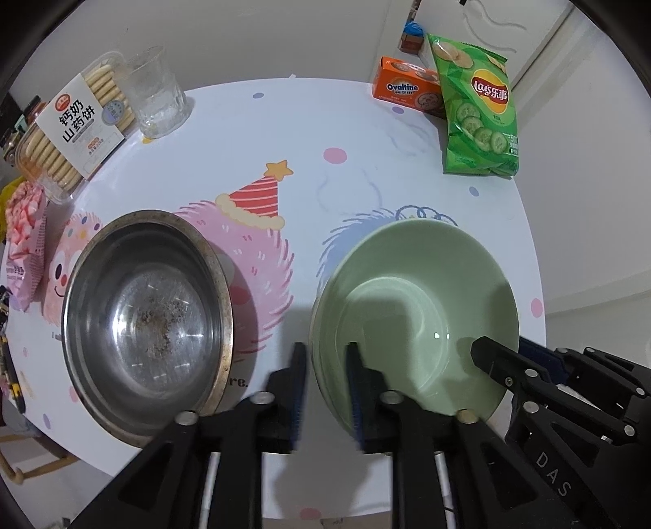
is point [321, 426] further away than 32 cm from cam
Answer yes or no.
no
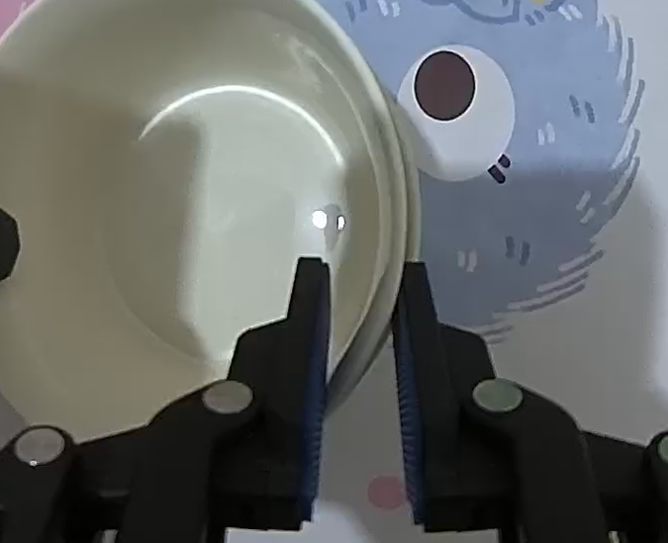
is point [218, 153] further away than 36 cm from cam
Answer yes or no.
no
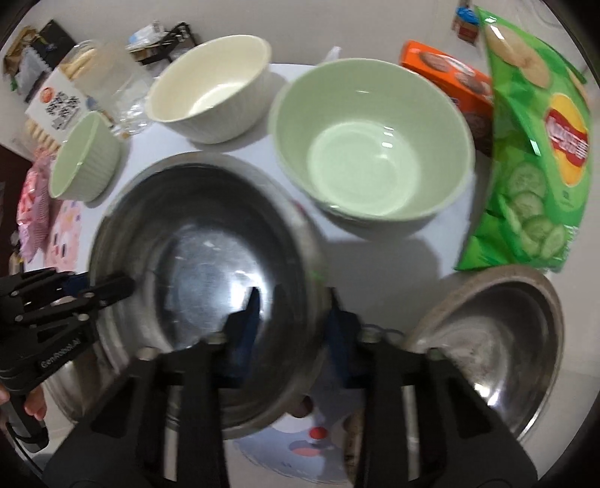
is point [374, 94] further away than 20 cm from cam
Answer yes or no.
no
